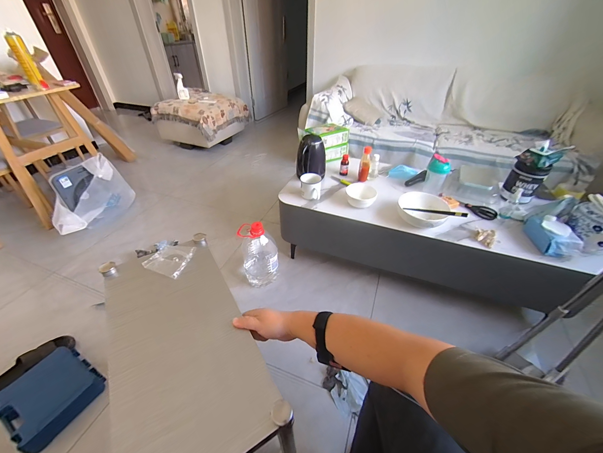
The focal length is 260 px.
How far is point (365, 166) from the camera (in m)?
1.27
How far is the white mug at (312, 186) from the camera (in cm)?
118.2
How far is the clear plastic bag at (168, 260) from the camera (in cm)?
62.1
